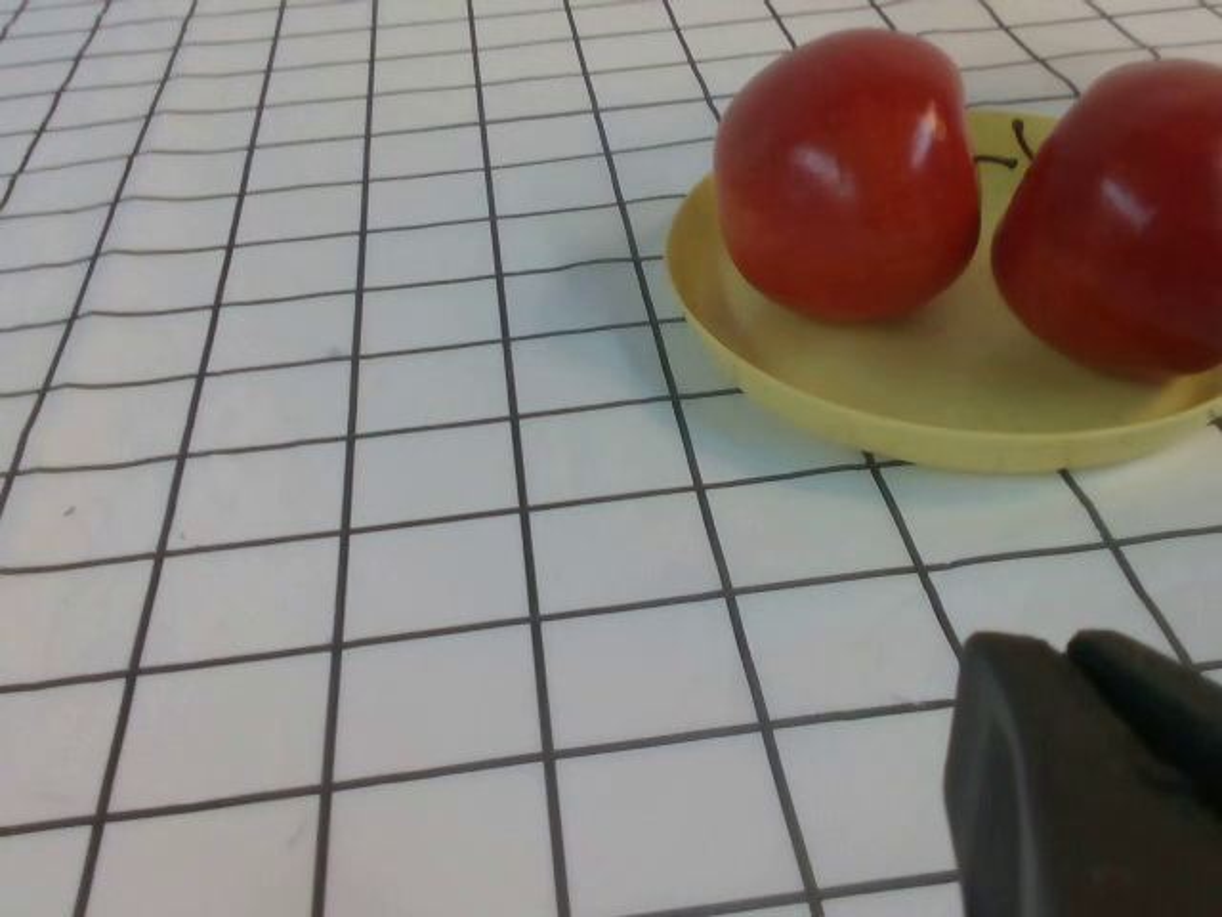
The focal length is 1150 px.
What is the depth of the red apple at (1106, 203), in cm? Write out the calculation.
Real size ≈ 7.7 cm
Opposite edges: (1106, 75), (1106, 371)
Size in the image = 371 − 75 = 296 px
Depth = focal length × real size ÷ size in the image = 1150 × 7.7 ÷ 296 = 29.9 cm
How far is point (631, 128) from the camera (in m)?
0.471
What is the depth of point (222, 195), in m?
0.452
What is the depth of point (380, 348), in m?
0.369
